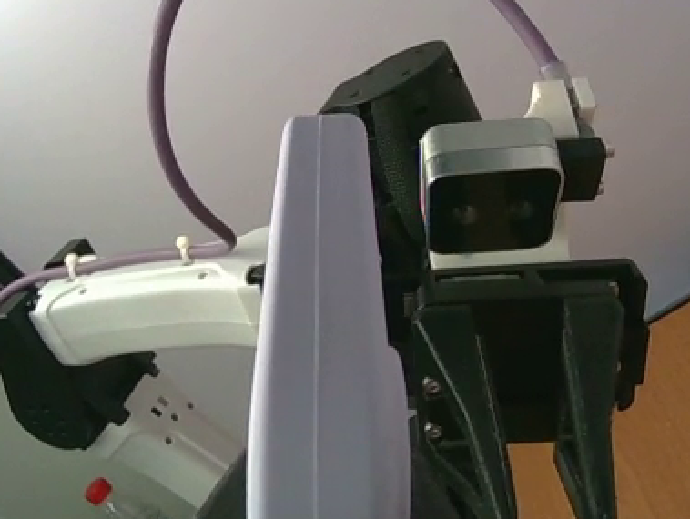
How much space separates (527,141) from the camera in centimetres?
22.2

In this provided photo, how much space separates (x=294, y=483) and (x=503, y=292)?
0.677ft

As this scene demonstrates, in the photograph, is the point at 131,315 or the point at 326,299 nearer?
the point at 326,299

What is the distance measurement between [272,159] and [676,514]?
0.492 meters

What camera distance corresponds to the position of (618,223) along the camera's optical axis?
786 millimetres

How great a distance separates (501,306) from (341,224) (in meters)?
0.182

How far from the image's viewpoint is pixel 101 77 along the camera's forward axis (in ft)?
2.353

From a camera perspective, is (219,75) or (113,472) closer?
(219,75)

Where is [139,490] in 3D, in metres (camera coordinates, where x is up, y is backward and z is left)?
(-0.328, -1.014, 0.293)

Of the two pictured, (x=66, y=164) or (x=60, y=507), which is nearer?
(x=66, y=164)

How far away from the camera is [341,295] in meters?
0.074

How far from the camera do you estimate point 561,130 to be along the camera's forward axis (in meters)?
0.237

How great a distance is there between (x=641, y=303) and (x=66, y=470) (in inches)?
39.63

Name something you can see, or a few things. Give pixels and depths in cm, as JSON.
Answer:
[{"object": "cased phone", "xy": [324, 383], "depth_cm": 6.6}]

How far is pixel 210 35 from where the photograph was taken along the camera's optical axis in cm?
69.8

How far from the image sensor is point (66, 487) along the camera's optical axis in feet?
3.546

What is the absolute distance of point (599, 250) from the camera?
801 mm

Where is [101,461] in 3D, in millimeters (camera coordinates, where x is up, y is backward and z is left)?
(-300, -1057, 363)
